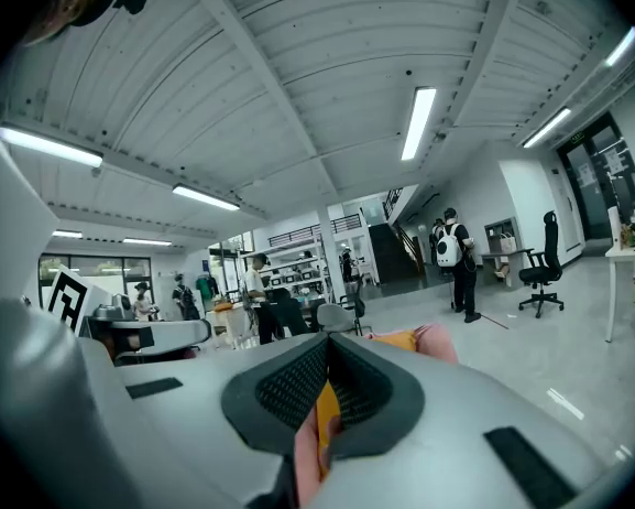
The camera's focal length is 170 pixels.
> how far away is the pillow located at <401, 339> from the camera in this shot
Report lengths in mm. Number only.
514
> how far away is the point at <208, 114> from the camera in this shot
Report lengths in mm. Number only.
1195
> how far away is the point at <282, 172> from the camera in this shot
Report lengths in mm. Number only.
2541
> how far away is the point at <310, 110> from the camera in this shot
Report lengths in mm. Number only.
1468
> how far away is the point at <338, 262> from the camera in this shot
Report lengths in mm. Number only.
3522
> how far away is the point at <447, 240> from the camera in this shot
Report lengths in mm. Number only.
1876
